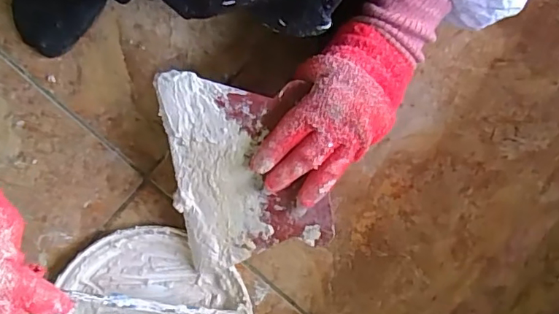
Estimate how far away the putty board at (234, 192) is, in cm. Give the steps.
Endpoints: (183, 70), (230, 266)
Physical size ≈ 16.4 cm
Apparent size = √((230 − 183)² + (266 − 70)²) = 202 px
Focal length ≈ 500 px
Depth = focal length × physical size / apparent size = 500 × 16.4 / 202 = 40.6 cm
